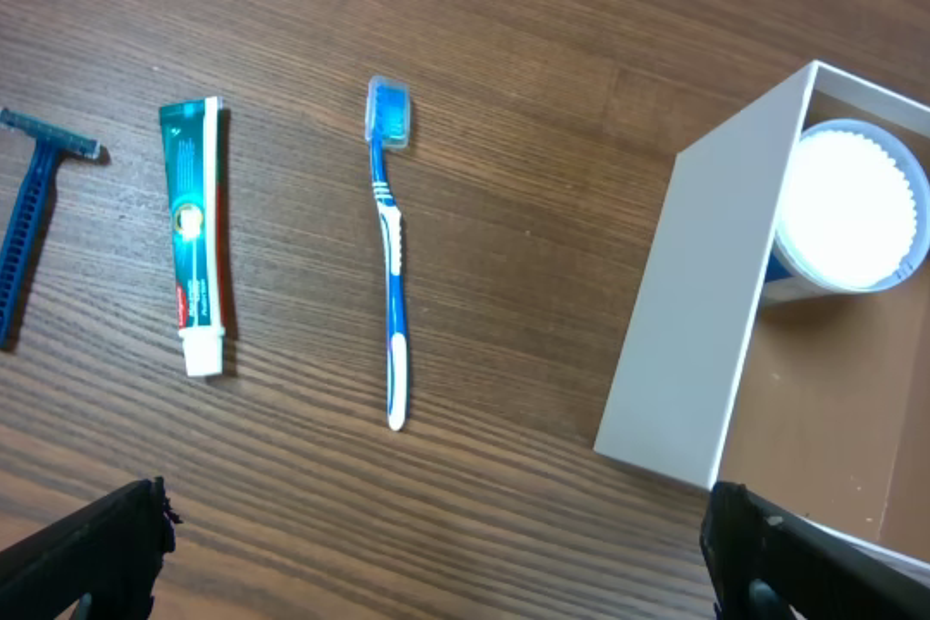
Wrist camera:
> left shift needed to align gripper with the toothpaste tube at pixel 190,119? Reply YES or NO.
YES
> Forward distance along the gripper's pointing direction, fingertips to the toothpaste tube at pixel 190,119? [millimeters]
roughly 232 mm
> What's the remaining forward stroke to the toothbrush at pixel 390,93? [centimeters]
roughly 25 cm
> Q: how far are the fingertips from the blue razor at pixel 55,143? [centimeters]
roughly 29 cm
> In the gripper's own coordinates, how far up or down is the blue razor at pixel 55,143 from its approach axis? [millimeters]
25 mm up
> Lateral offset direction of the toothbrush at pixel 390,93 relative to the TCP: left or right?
left
